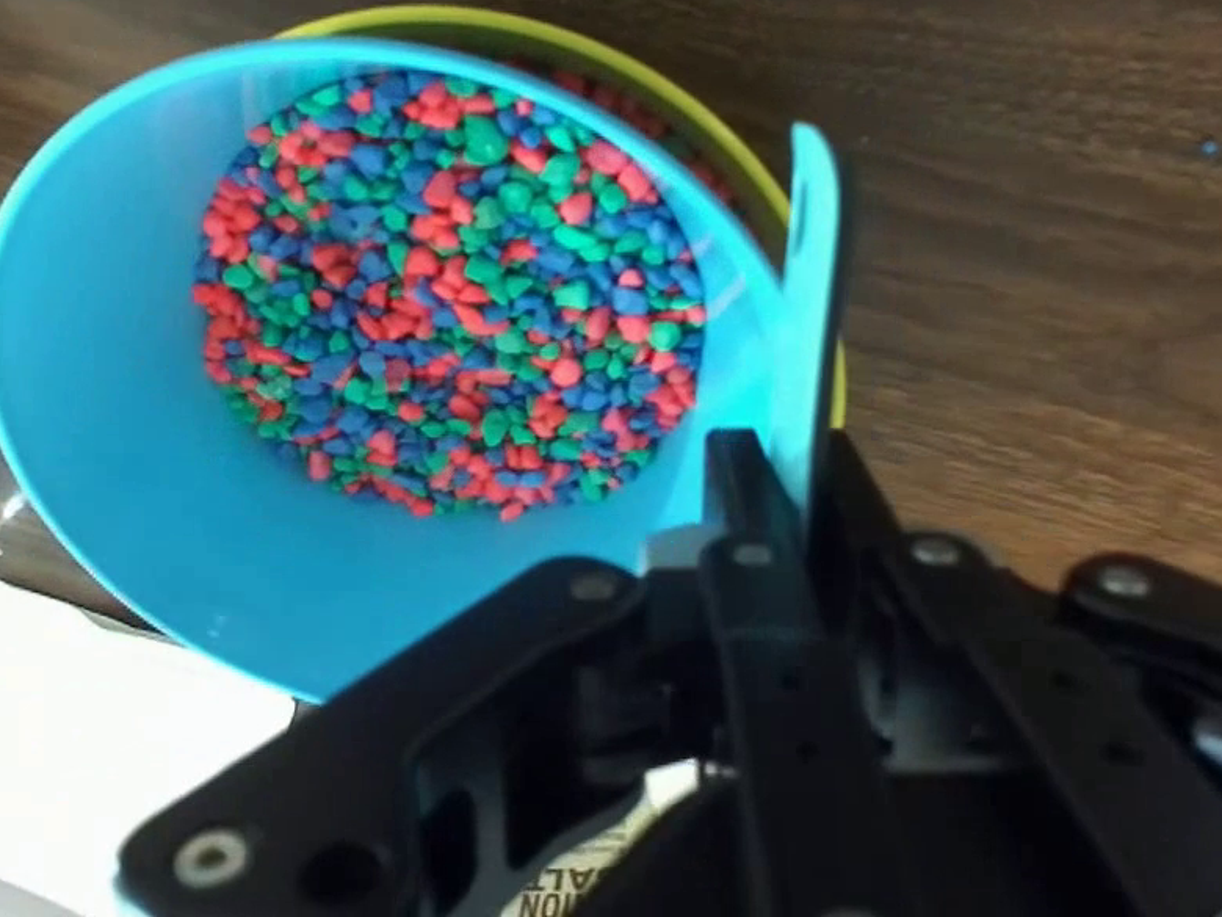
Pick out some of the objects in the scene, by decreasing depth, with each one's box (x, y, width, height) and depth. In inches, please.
1. colorful pebble: [194, 72, 511, 448]; 10.6 in
2. yellow bowl: [280, 5, 568, 423]; 9.3 in

